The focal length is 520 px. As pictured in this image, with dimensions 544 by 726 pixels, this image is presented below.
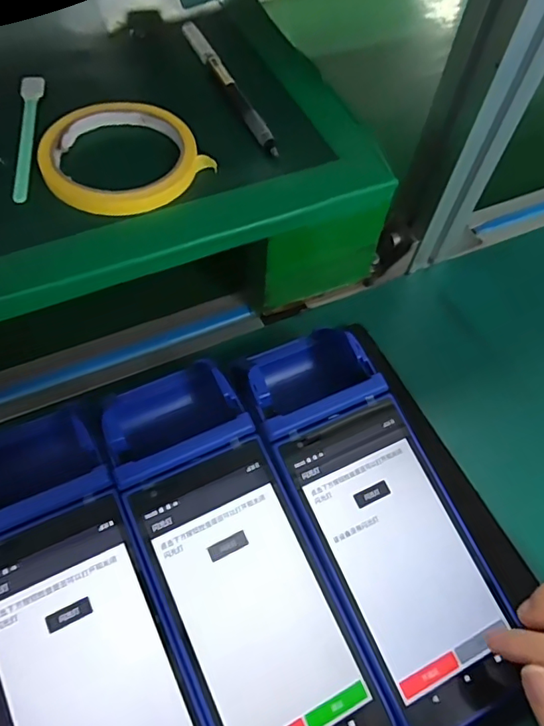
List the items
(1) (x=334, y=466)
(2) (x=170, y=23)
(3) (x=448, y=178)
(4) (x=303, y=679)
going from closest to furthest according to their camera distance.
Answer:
1. (4) (x=303, y=679)
2. (1) (x=334, y=466)
3. (3) (x=448, y=178)
4. (2) (x=170, y=23)

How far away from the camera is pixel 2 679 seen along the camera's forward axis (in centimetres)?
22.9

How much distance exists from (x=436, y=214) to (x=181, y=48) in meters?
0.221

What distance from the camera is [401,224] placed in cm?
40.4

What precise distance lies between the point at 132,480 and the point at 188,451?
33 millimetres

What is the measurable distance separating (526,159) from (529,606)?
2340 mm

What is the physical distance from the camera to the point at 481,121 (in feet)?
1.000

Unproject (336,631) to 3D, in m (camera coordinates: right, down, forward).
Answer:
(0.032, 0.135, 0.260)

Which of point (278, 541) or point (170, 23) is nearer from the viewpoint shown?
point (278, 541)

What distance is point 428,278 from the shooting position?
1.415 feet

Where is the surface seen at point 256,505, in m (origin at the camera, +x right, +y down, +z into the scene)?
(-0.008, 0.076, 0.276)

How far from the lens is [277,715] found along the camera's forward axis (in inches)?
9.58

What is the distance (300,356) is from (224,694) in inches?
7.77

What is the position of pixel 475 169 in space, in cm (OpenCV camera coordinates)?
(13.5, -12.8, 34.2)

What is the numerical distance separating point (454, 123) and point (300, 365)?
0.591ft

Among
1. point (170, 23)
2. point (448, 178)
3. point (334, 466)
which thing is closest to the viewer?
point (334, 466)

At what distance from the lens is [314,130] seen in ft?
1.141

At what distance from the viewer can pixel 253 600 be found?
0.262m

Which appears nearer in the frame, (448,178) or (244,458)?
(244,458)

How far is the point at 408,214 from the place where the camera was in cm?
39.6

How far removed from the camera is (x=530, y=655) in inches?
9.11

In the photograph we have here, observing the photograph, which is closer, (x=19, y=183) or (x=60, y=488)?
(x=60, y=488)

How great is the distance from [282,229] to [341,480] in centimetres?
15.7
